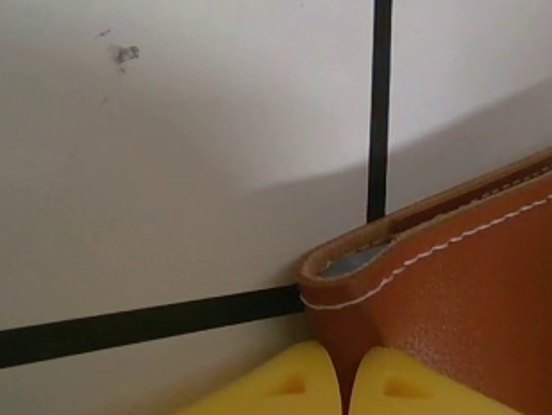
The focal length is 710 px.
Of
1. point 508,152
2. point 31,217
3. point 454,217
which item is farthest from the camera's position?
point 508,152

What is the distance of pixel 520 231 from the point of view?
4.11 inches

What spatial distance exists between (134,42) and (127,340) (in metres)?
0.034

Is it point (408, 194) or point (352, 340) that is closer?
point (352, 340)

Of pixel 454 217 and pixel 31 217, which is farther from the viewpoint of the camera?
pixel 454 217

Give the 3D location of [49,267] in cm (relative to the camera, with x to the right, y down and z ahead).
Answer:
(-2.4, 0.6, 7.8)

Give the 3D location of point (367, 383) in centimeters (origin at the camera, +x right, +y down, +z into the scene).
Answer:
(1.1, 2.0, 8.3)

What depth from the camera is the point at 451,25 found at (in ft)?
0.373

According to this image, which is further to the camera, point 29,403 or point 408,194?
point 408,194

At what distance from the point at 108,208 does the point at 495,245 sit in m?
0.055

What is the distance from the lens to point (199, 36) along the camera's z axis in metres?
0.086

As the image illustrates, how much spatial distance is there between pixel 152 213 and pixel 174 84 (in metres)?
0.015

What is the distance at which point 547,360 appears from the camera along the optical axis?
0.364 feet

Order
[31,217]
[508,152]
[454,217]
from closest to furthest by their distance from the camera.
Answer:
[31,217], [454,217], [508,152]

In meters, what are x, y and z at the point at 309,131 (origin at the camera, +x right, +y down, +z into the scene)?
(0.005, -0.011, 0.098)

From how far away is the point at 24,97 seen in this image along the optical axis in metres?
0.074

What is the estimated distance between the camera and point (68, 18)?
7.6 cm

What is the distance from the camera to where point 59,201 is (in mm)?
78

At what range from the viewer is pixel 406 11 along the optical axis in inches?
4.20

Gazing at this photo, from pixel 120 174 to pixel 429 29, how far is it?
0.186 feet

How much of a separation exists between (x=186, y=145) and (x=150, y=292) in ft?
0.058

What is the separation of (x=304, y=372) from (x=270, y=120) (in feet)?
0.105

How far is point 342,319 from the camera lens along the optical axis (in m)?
0.088
